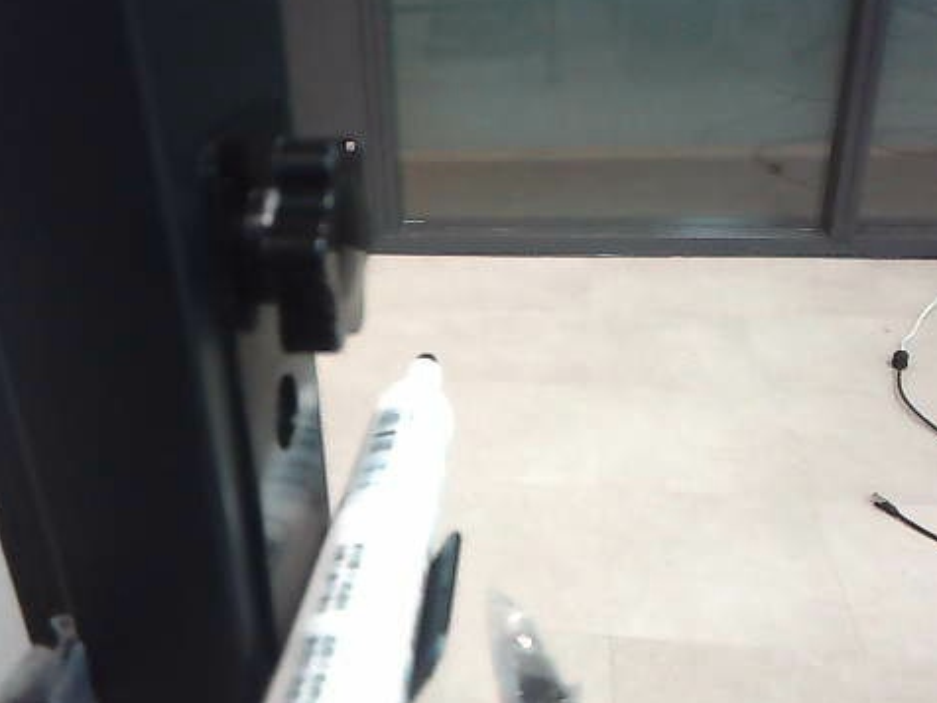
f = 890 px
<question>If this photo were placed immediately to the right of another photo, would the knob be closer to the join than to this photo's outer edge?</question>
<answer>yes</answer>
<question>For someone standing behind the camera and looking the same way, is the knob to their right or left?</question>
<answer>left</answer>
